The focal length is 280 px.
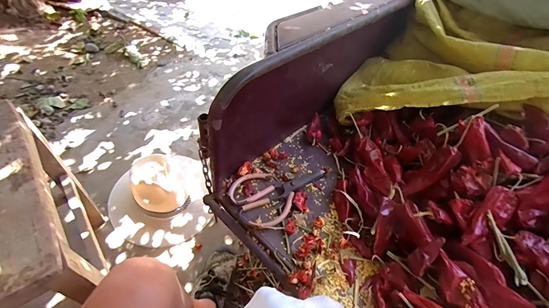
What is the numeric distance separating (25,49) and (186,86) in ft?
2.591

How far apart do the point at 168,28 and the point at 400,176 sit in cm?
168.3

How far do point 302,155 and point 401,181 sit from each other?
19.6 centimetres

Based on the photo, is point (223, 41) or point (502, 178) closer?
point (502, 178)

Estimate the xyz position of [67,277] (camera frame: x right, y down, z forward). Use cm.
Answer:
(-27.9, 16.7, 38.0)

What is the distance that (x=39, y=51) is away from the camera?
138.2cm

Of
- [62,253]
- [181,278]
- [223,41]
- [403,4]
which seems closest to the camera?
[62,253]

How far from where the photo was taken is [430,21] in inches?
22.49

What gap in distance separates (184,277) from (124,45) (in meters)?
1.269

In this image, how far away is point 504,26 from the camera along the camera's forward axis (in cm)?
58.1

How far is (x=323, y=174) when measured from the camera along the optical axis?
0.543 metres

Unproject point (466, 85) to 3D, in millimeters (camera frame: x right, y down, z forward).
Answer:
(330, -118, 485)

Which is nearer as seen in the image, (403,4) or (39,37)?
(403,4)

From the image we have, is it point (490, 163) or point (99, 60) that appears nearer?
point (490, 163)

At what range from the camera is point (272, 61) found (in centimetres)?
39.0

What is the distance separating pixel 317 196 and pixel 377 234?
12.7cm

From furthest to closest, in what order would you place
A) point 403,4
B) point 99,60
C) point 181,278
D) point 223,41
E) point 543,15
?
point 223,41 → point 99,60 → point 181,278 → point 403,4 → point 543,15

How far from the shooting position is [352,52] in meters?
0.593

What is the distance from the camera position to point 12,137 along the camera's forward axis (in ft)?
1.575

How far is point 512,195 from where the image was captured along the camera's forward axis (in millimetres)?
377

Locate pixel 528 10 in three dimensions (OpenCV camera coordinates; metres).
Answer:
(0.463, -0.262, 0.512)

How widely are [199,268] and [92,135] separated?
69.0cm

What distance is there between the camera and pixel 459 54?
0.531 meters
